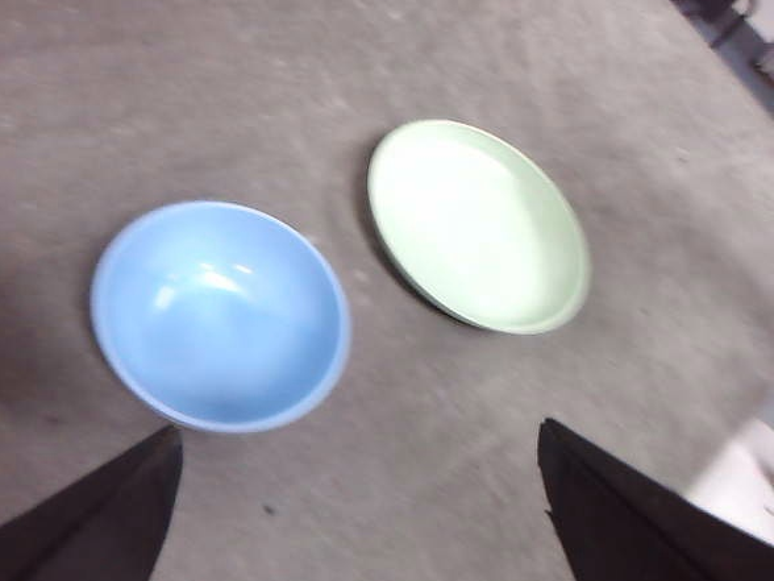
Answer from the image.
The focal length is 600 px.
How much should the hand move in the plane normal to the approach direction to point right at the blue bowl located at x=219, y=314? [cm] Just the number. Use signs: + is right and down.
-9.0, 7.0
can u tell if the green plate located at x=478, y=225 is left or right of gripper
right
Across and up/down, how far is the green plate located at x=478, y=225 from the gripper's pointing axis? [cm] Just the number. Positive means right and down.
9.8, 5.2
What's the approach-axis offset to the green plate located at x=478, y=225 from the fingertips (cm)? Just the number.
39.6
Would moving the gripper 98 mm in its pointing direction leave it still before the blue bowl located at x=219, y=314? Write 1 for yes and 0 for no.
1
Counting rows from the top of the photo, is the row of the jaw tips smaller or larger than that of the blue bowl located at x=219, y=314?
larger
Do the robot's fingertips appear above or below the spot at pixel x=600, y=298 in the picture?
below
